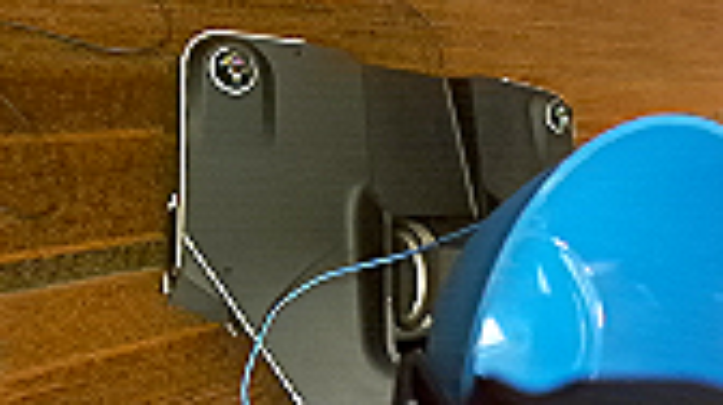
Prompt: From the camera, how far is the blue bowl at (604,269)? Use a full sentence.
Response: The distance between the lens and the blue bowl at (604,269) is 17 centimeters.

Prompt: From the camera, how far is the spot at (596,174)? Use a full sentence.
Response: The distance between the lens and the spot at (596,174) is 15 centimeters.

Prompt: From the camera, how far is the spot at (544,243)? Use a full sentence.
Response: The distance between the lens and the spot at (544,243) is 17 centimeters.

